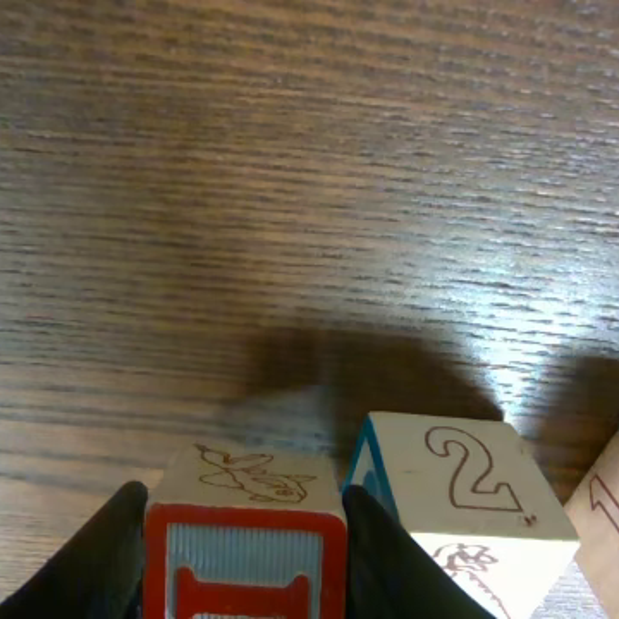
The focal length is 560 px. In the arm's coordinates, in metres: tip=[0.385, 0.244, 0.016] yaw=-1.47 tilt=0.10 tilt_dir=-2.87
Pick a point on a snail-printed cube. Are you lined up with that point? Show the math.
Snail-printed cube: at (243, 533)
Going straight down, the gripper lands at: (239, 476)
Offset right in the picture ≈ 0.000 m
Offset up in the picture ≈ 0.011 m, after correcting for the viewing angle (in raw pixels, the point is below the landing spot)
Picture right, in the arm's axes = (cos(yaw), sin(yaw)) = (cos(-1.47), sin(-1.47)) = (0.101, -0.995)
Picture up, in the arm's axes = (-sin(yaw), cos(yaw)) = (0.995, 0.101)
Move = offset right × picture right + offset up × picture up = 0.000 × (0.101, -0.995) + 0.011 × (0.995, 0.101) = (0.011, 0.001) m
Goal = tip + move = (0.385, 0.244) + (0.011, 0.001) = (0.396, 0.245) m
Distance to move = √(0.011² + 0.001²) = 0.011 m
Lined up (within 0.02 m)? 0.011 < 0.02, so yes
